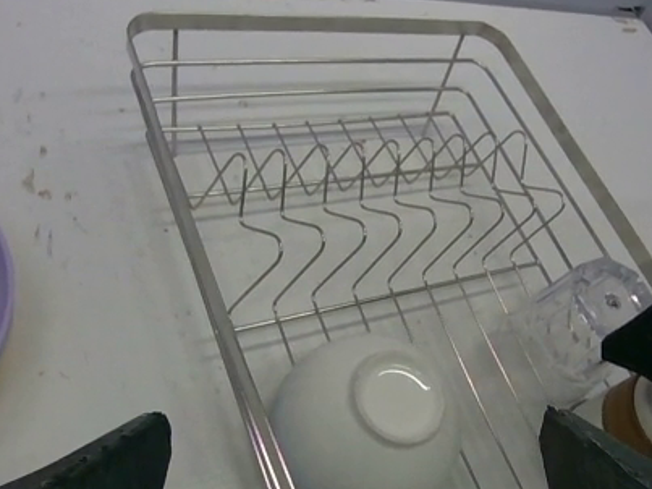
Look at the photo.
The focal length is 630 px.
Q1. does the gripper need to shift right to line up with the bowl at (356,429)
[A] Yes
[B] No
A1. [B]

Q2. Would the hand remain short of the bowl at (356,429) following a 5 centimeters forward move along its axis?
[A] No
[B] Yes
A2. [B]

